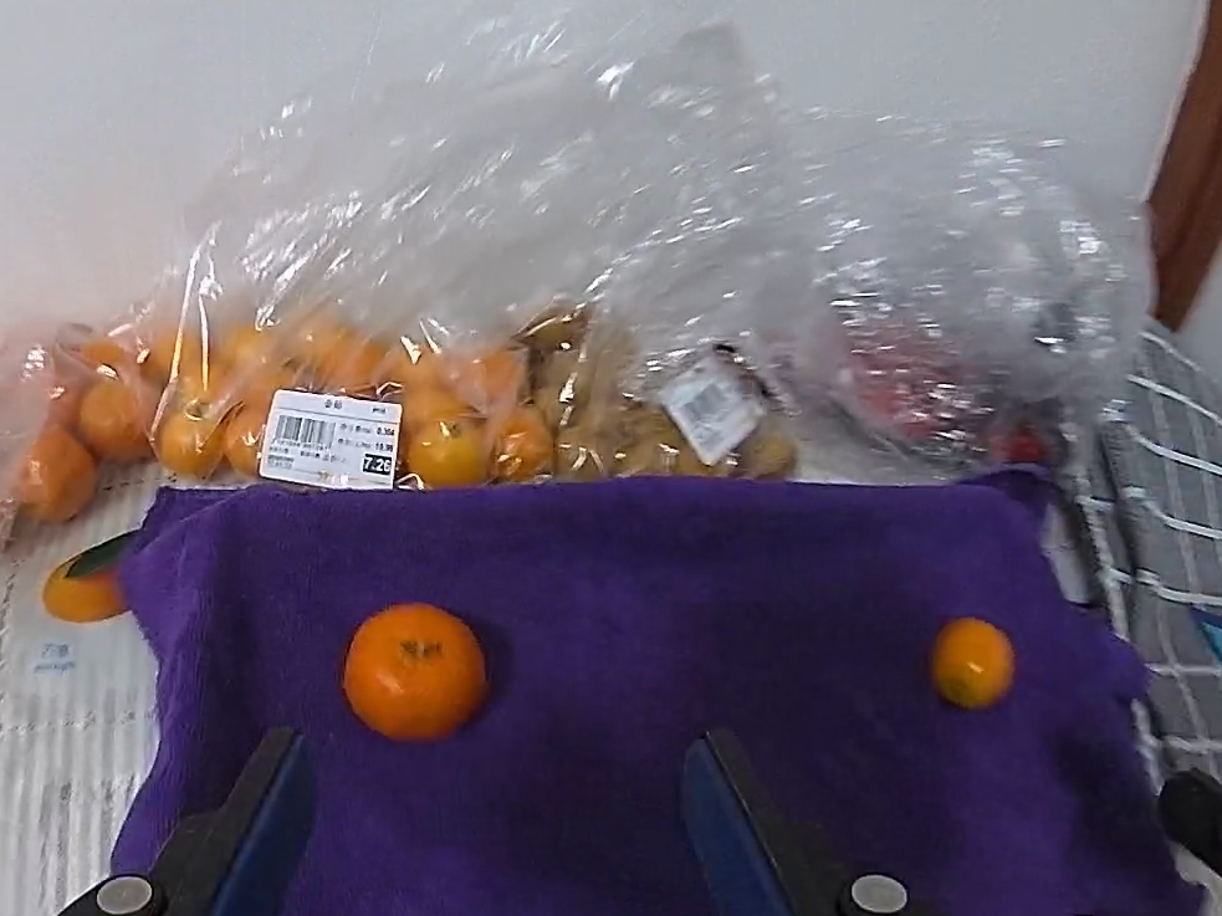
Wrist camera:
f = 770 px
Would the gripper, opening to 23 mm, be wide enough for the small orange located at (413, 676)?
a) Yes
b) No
b
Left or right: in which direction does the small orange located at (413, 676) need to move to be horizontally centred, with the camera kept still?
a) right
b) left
a
